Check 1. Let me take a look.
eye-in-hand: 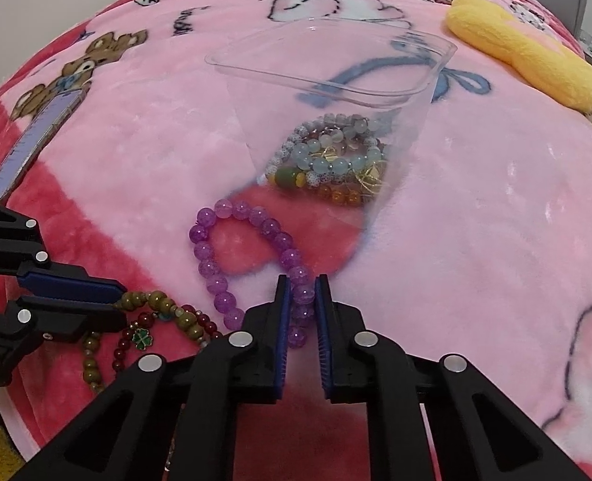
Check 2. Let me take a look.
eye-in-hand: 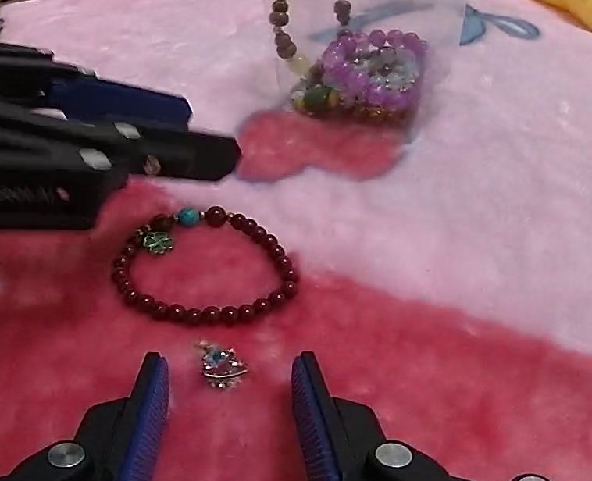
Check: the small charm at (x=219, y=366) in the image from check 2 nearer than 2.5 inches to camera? No.
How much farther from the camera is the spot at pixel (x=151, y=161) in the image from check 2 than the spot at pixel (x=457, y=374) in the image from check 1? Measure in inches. 3.0 inches.
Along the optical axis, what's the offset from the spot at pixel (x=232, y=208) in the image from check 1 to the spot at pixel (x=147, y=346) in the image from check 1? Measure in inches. Approx. -1.4 inches.
